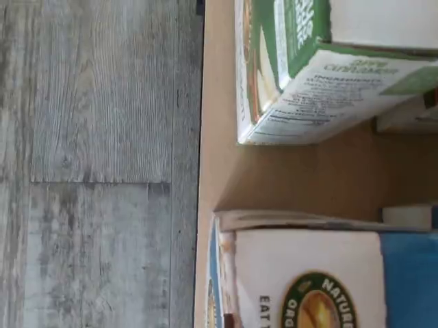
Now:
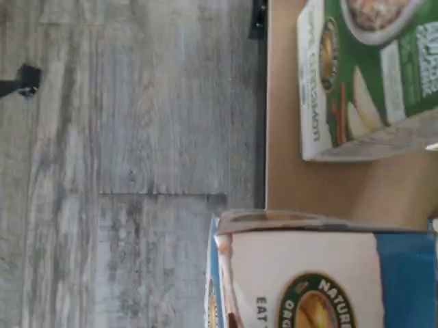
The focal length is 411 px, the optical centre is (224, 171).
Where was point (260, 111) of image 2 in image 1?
hidden
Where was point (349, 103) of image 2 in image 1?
[258, 71]
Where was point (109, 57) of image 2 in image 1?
[45, 35]
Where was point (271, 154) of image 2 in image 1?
[205, 137]
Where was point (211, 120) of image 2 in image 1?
[155, 103]
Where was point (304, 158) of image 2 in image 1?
[239, 141]
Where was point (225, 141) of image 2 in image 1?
[170, 125]
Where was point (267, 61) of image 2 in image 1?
[203, 35]
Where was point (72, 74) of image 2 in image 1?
[5, 54]
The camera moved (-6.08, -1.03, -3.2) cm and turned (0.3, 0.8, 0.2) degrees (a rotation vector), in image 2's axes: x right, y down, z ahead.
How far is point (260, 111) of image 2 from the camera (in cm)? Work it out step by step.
In image 1: hidden, so can't triangulate
Estimated depth: about 44.3 cm
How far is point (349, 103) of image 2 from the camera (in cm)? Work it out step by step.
In image 1: (258, 71)
Lens distortion: small
Corrected for the turn = (258, 71) rotated by (-0.3, -0.8, -0.2) degrees = (252, 73)
Parallax in x = 252 - 349 = -97 px
Pixels from centre = 252 - 224 = 28 px
Depth = (focal length * move right - pixels from centre * move ahead) / parallax = (411 * (-6.08) - 28 * (-3.2)) / (-97) = (-2498.88 - (-89.6)) / (-97) = -2409.28 / (-97) = 24.8 cm
